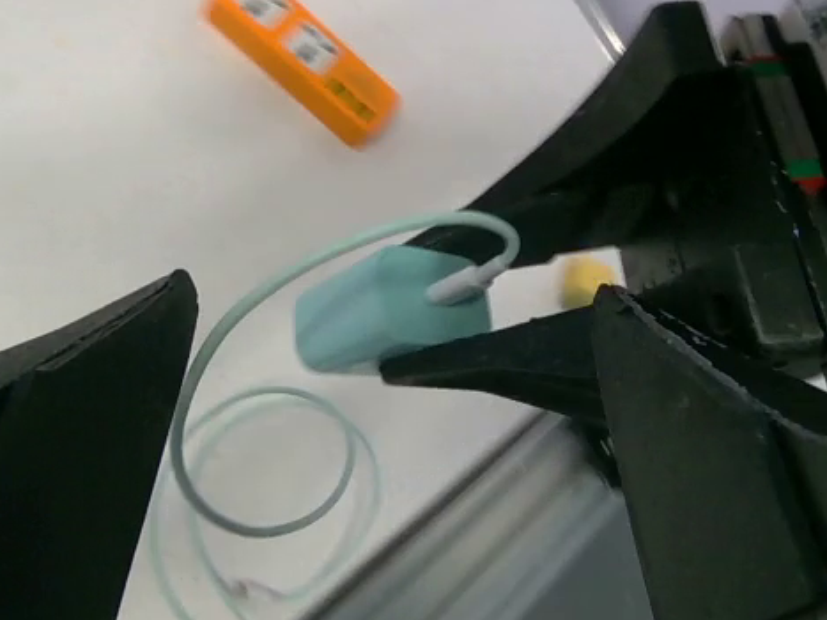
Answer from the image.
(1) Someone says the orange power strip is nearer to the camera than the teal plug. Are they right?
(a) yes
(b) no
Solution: (b)
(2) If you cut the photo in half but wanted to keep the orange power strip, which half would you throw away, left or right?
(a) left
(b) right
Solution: (b)
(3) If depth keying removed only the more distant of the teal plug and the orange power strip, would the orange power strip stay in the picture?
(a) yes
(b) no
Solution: (b)
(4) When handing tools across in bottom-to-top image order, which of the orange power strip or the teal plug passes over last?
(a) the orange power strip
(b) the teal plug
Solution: (a)
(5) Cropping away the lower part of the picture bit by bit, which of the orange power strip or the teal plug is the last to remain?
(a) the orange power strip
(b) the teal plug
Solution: (a)
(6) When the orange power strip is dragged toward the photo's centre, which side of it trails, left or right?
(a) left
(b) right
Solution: (a)
